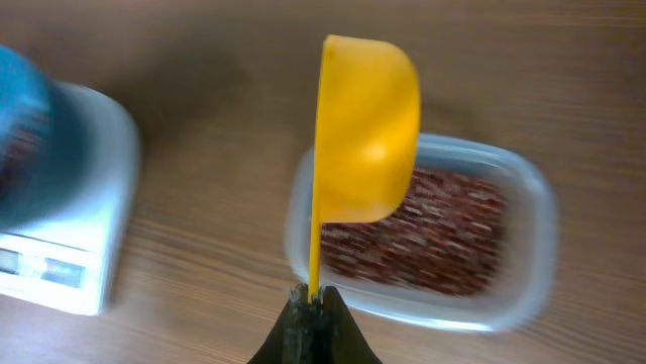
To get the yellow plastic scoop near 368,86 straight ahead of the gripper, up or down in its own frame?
Up
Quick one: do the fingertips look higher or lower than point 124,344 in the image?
Higher
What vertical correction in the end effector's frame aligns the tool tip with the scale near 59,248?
Down 0.124 meters
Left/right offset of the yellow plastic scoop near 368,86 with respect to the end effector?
Right 0.015 meters
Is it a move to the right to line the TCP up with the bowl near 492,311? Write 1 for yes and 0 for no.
1
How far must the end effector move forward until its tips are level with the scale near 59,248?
Approximately 0.193 meters
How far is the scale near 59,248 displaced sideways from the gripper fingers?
Left 0.262 meters
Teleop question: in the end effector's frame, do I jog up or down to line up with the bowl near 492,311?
Down
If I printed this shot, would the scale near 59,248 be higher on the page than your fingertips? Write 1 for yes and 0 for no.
1
